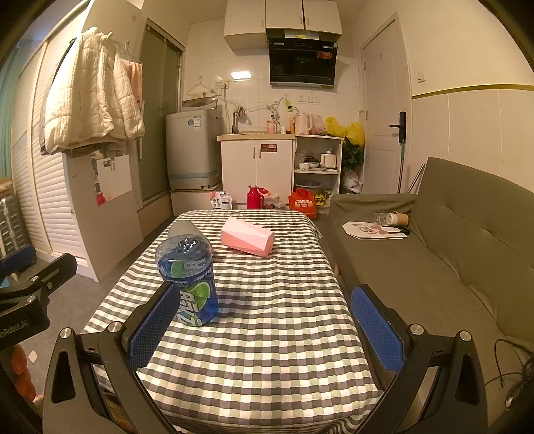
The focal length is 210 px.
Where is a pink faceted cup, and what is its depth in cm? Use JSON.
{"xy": [248, 236], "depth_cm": 39.6}
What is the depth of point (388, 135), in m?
1.444
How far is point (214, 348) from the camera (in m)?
0.209
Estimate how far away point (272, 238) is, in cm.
41.1
